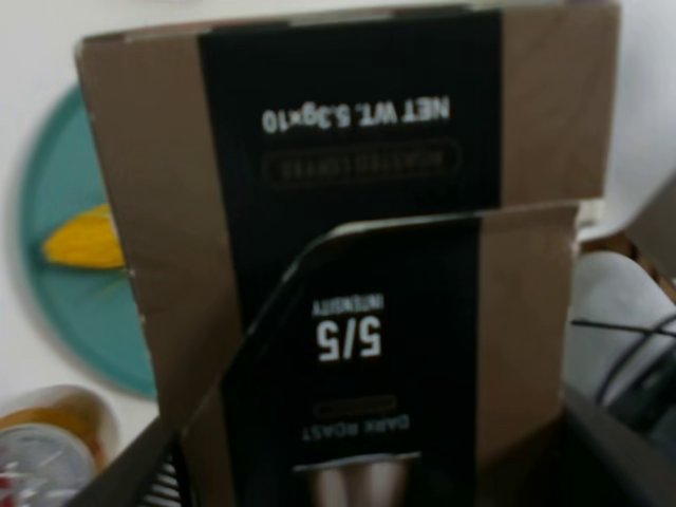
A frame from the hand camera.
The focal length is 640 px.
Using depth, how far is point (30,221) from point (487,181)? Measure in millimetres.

Somewhere around 351 mm.

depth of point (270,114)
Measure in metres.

That's 0.074 m.

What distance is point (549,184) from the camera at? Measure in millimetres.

It's roughly 80 mm from the lens.

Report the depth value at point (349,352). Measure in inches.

Somewhere near 3.4 in.

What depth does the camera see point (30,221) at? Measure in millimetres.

I'd say 371 mm.

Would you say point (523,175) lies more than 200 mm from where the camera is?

no

